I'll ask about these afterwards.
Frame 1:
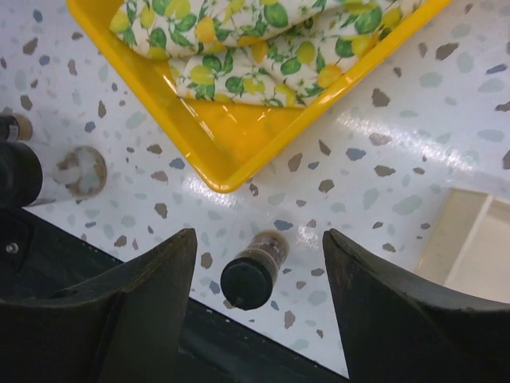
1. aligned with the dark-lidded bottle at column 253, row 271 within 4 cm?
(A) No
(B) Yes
A
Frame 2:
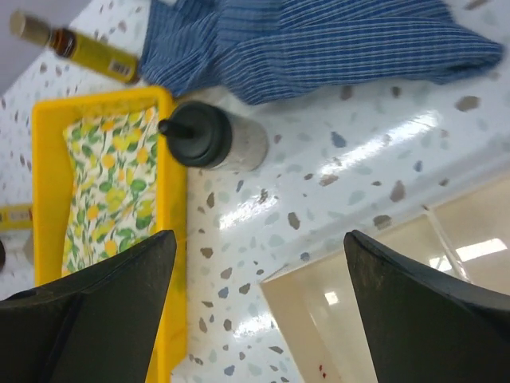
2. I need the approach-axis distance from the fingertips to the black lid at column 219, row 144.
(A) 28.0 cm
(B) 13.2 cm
B
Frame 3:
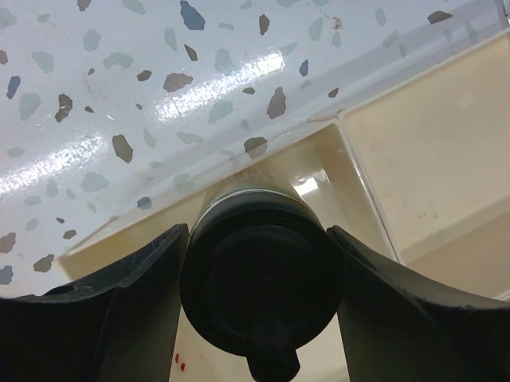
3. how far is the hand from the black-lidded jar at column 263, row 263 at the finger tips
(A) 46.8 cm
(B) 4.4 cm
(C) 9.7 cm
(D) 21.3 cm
B
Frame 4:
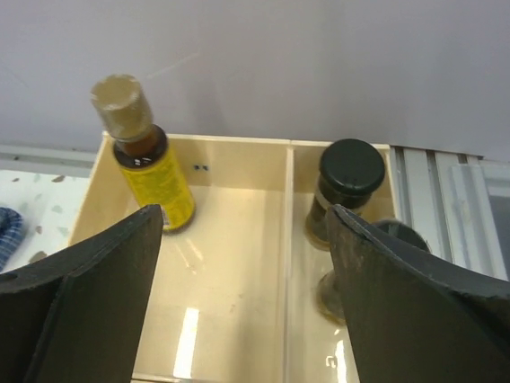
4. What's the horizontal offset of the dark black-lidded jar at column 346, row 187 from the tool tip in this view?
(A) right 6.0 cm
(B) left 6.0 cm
A
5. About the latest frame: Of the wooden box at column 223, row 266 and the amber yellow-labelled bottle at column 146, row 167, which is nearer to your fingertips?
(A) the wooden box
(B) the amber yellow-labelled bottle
B
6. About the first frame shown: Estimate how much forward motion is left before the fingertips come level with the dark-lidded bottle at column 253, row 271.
2.3 cm
